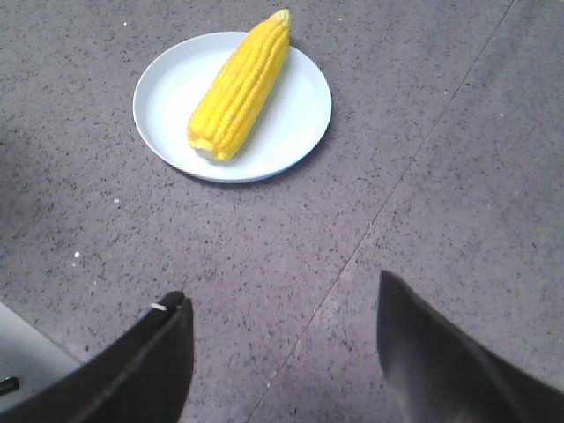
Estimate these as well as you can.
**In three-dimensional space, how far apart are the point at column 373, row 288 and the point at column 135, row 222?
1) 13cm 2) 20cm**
2

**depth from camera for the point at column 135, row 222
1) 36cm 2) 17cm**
1

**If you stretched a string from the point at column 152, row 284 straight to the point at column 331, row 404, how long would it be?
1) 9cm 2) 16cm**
2

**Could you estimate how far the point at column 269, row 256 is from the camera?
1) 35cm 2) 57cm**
1

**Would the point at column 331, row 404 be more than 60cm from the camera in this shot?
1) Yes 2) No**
2

